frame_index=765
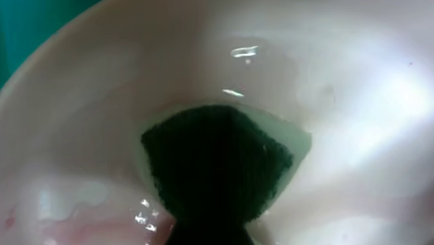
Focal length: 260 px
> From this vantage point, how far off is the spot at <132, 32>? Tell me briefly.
Roughly 80 mm.
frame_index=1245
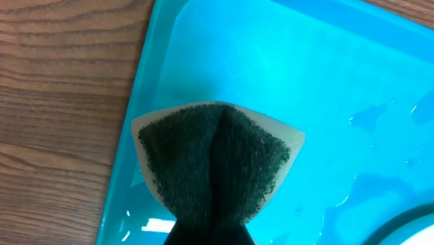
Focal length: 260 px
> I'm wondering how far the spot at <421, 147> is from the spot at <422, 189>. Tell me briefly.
Roughly 42 mm in a straight line.
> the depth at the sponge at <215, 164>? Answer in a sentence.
It's roughly 85 mm from the lens.
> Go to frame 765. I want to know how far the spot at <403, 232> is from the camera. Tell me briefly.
Somewhere near 116 mm.
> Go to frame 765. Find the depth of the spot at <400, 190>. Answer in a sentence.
That's 108 mm.
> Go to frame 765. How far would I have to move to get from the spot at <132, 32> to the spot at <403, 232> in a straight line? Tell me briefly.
roughly 139 mm
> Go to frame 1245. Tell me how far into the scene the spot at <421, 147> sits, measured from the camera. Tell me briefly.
222 mm, roughly.
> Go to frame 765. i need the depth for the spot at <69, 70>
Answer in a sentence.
The camera is 81 mm from the spot at <69, 70>.
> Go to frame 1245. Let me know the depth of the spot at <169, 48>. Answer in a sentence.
I'd say 174 mm.
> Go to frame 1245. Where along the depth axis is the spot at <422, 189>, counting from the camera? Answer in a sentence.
The depth is 233 mm.
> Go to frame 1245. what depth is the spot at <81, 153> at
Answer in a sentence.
Its depth is about 182 mm.
